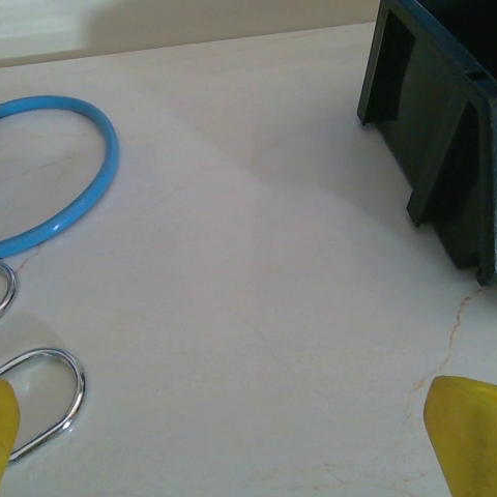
Q: Which border of the image, left or right, is nearer to the black bin seen at <461, 135>?
A: Right
Q: Would cropping away the right half of this picture keep the part of the black bin seen at <461, 135> in view?
A: No
